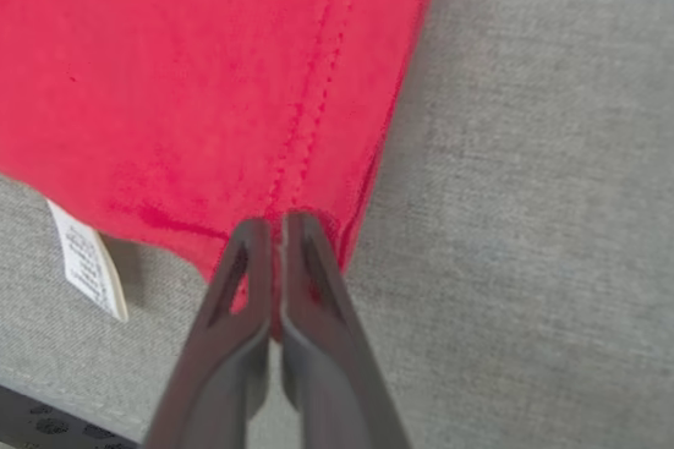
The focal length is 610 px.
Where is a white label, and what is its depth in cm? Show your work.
Pixel: (86, 257)
Opposite edges: (61, 208), (109, 313)
Size in pixels = sqrt((109 - 61)^2 + (313 - 208)^2) = 115 px
Real size ≈ 2.8 cm
Distance = focal length * real size / size in pixels = 610 * 2.8 / 115 = 14.9 cm
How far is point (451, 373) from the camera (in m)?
0.113
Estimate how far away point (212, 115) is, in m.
0.131
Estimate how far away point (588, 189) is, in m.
0.106
